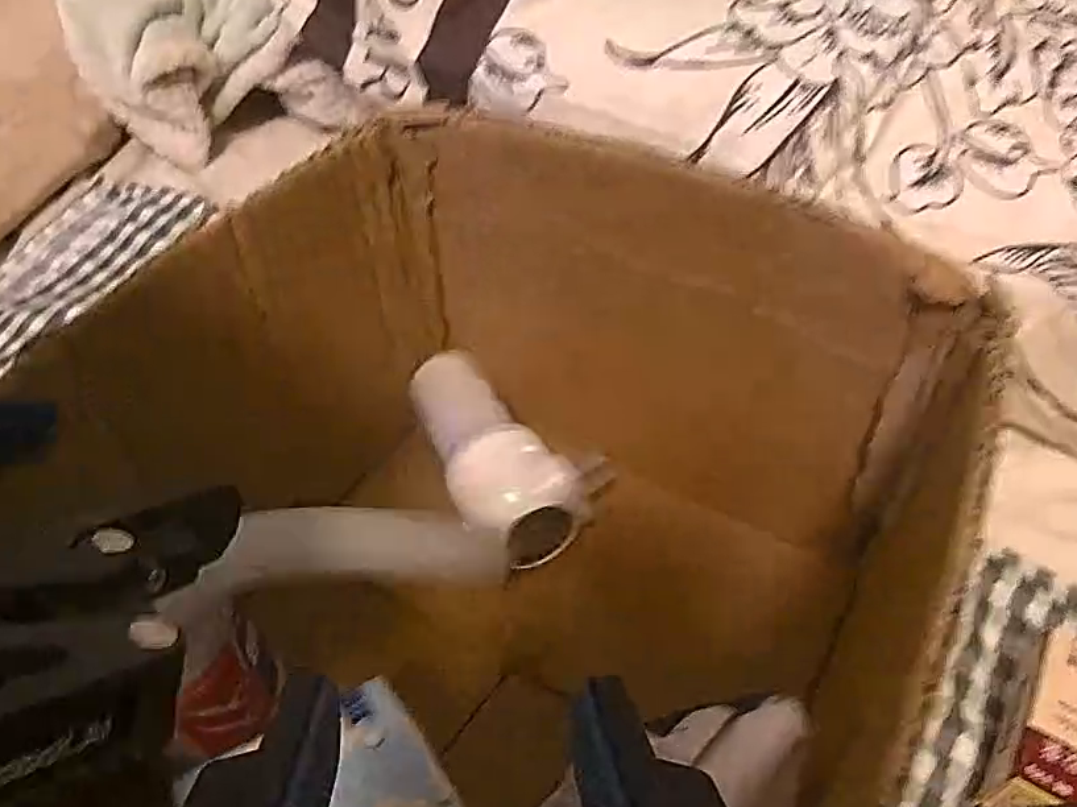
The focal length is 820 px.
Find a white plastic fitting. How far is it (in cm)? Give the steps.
Location: (498, 468)
Edges: (452, 503), (521, 423)
Apparent span = sqrt((521 - 452)^2 + (503 - 423)^2) = 106 px
Physical span ≈ 4.1 cm
Depth = focal length * physical span / apparent span = 820 * 4.1 / 106 = 31.7 cm
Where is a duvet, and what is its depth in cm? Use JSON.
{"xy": [1052, 58], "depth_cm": 27.7}
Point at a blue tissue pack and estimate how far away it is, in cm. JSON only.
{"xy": [388, 785], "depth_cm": 21.3}
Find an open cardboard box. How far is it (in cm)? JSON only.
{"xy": [665, 178], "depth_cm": 23.6}
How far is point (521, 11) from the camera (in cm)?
36.1
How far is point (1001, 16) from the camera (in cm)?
28.7
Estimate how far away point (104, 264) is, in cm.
48.7
